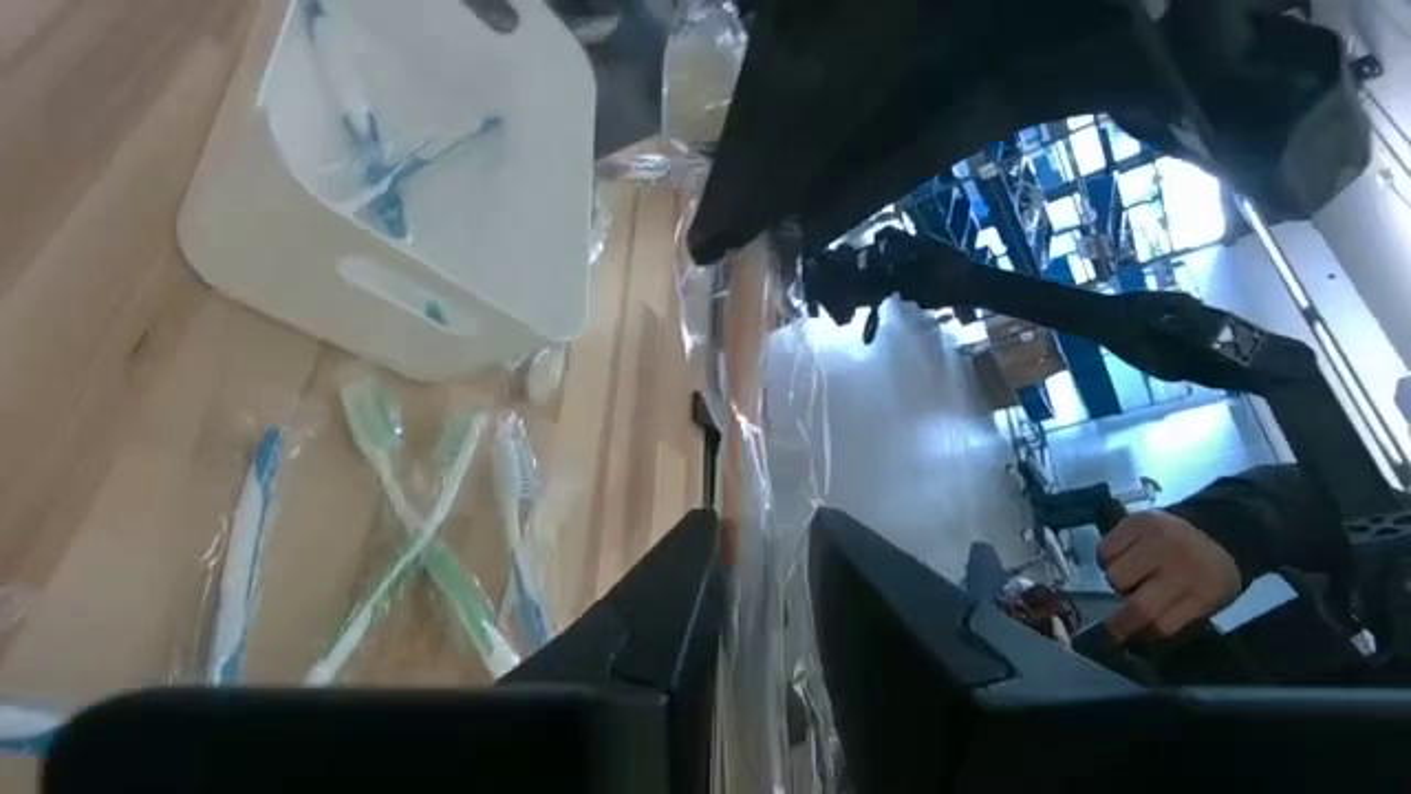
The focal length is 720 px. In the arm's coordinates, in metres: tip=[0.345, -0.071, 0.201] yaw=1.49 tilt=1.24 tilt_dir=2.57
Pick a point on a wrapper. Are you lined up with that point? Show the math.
Wrapper: pixel (755, 442)
Going straight down, the gripper lands at: (162, 717)
Error right in the image ≈ -0.003 m
Error up in the image ≈ 0.015 m
Image right, in the arm's axes = (cos(yaw), sin(yaw)) = (cos(1.49), sin(1.49)) = (0.081, 0.997)
Image up, in the arm's axes = (-sin(yaw), cos(yaw)) = (-0.997, 0.081)
Move = error right × image right + error up × image up = -0.003 × (0.081, 0.997) + 0.015 × (-0.997, 0.081) = (-0.015, -0.002) m
Goal = tip + move = (0.345, -0.071) + (-0.015, -0.002) = (0.330, -0.073) m
Length of the move = √((-0.015)² + (-0.002)²) = 0.015 m
Lined up (within 0.02 m)? 0.015 < 0.02, so yes
